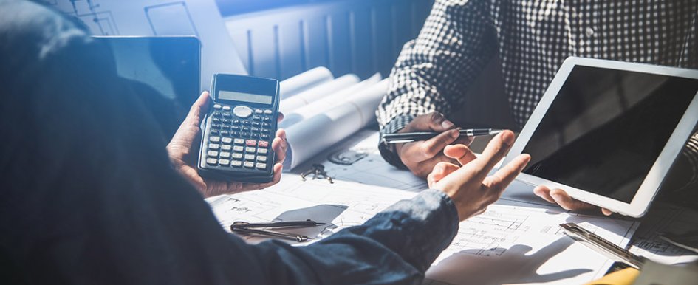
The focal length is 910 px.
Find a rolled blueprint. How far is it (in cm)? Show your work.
Pixel: (332, 125)
Edges: (284, 162), (387, 88)
Apparent size = √((387 − 284)² + (162 − 88)²) = 127 px
Physical size ≈ 18.2 cm
Depth = focal length × physical size ÷ apparent size = 910 × 18.2 ÷ 127 = 130.4 cm
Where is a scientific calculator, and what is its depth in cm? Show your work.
Pixel: (240, 129)
Edges: (232, 180), (248, 76)
Apparent size = √((248 − 232)² + (180 − 76)²) = 105 px
Physical size ≈ 12.8 cm
Depth = focal length × physical size ÷ apparent size = 910 × 12.8 ÷ 105 = 110.9 cm
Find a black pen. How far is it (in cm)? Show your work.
Pixel: (433, 134)
Edges: (382, 137), (501, 130)
Apparent size = √((501 − 382)² + (137 − 130)²) = 119 px
Physical size ≈ 16.0 cm
Depth = focal length × physical size ÷ apparent size = 910 × 16.0 ÷ 119 = 122.4 cm
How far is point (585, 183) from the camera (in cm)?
103.1
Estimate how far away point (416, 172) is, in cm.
120.3
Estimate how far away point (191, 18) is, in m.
1.390
